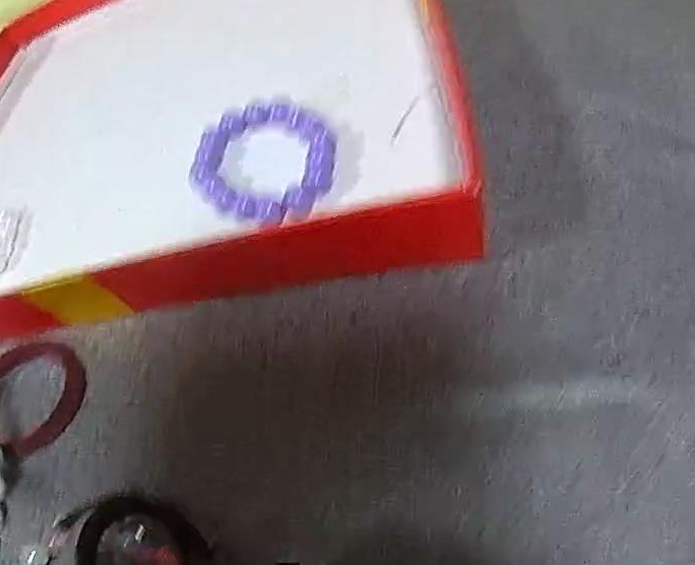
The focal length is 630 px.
Determine the distance from the spot at (326, 82) to the spot at (151, 322).
A: 6 cm
B: 2 cm
C: 3 cm
D: 12 cm
Answer: D: 12 cm
Compare the depth of the spot at (151, 322) and the spot at (465, 397). Which is farther?
A: the spot at (151, 322)
B: the spot at (465, 397)
Answer: A: the spot at (151, 322)
What's the straight distance from the spot at (237, 523) over to the spot at (414, 202)?
A: 9 cm
B: 5 cm
C: 3 cm
Answer: A: 9 cm
